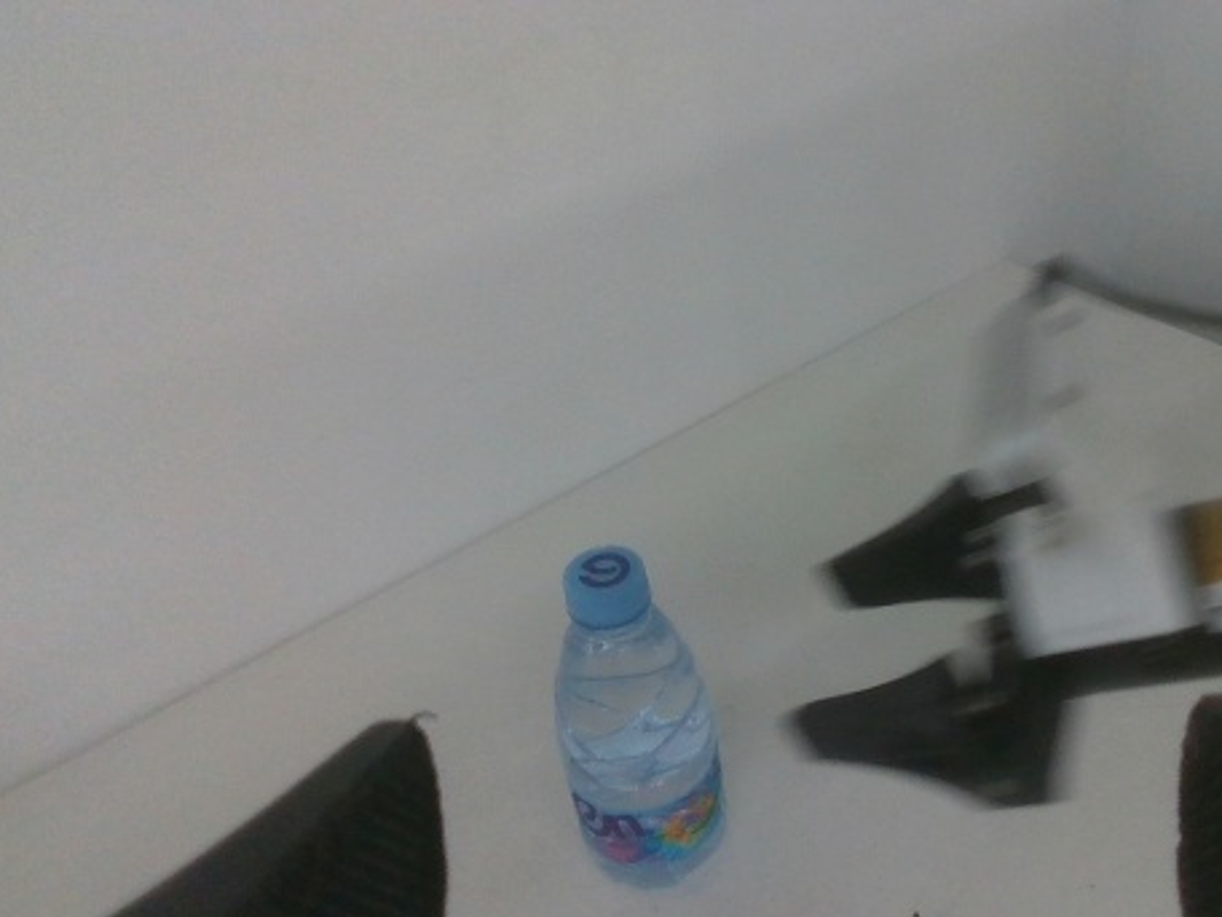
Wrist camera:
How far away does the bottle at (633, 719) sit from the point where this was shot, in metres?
0.477 m
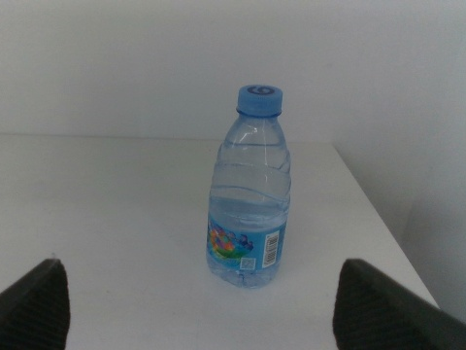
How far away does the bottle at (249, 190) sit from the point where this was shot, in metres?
0.331 m
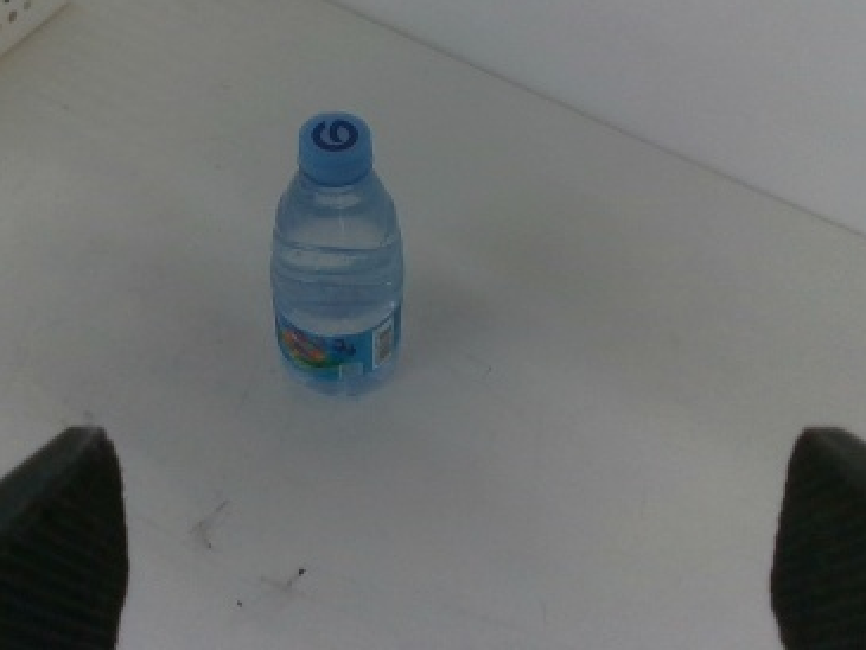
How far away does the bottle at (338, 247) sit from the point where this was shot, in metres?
0.471 m
